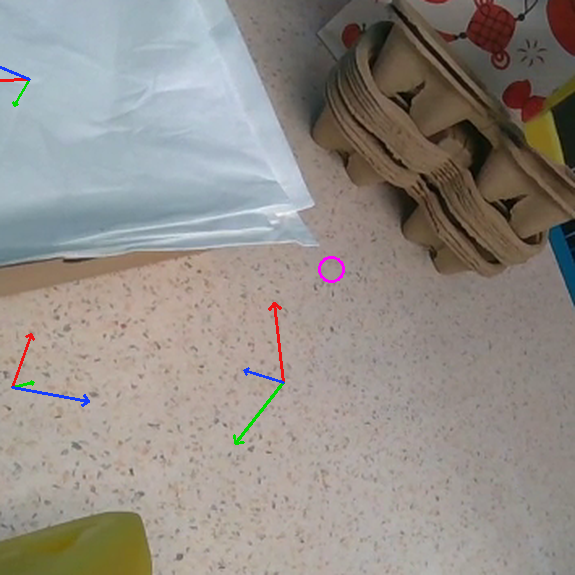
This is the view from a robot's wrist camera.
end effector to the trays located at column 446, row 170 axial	39.6 centimetres.
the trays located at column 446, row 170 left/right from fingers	Right: 4.7 centimetres.
